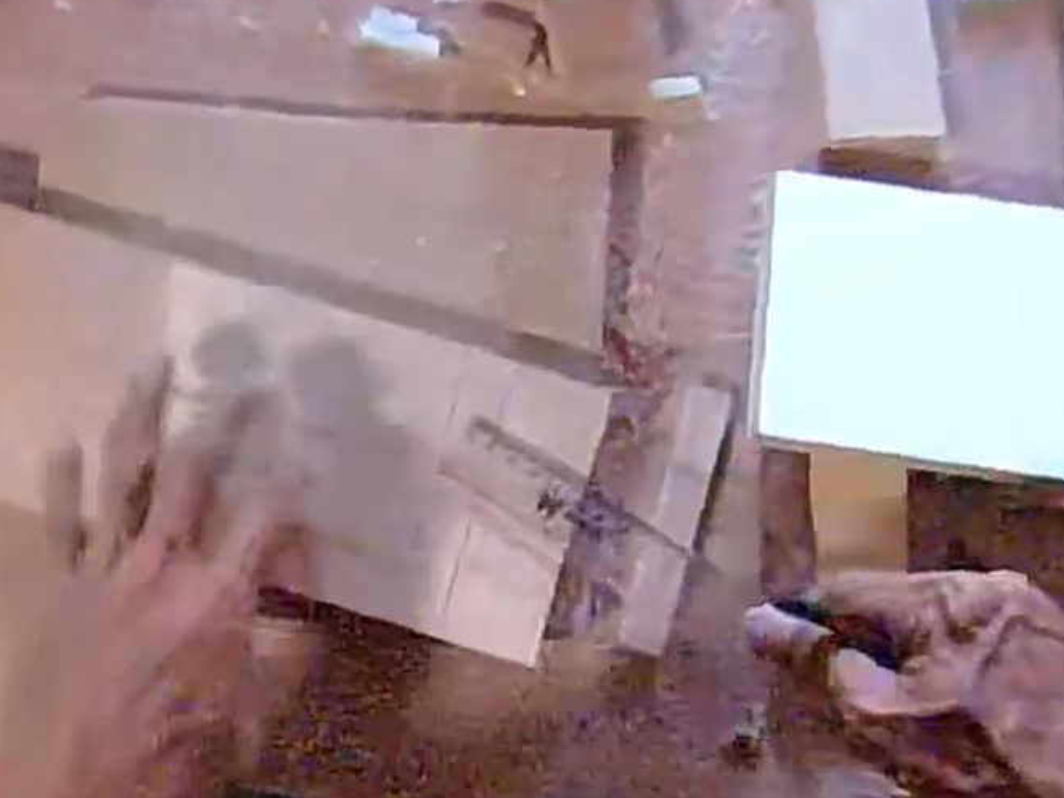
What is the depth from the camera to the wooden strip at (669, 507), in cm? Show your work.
Edge pixels: (707, 386), (634, 651)
Actual span across the line of sight ≈ 11.0 cm
Span in the image = sqrt((707 - 634)^2 + (651 - 386)^2) = 275 px
Focal length ≈ 1220 px
Distance from the camera = focal length * actual span / span in the image = 1220 * 11.0 / 275 = 48.8 cm
